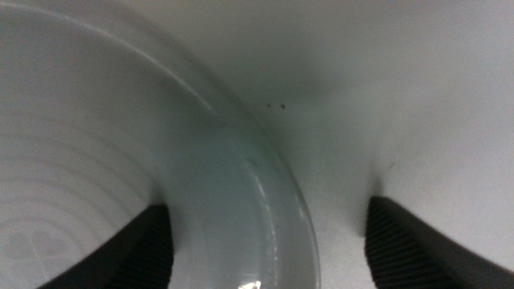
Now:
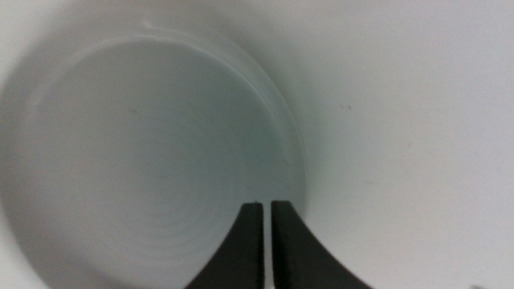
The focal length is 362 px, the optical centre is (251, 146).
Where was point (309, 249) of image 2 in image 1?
on the gripper
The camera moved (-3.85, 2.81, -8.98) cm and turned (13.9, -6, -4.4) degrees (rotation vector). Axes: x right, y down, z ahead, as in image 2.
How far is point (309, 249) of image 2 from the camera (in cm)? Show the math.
Match in image 1: it moves with the camera, so can't triangulate
Estimated depth ≈ 9.4 cm
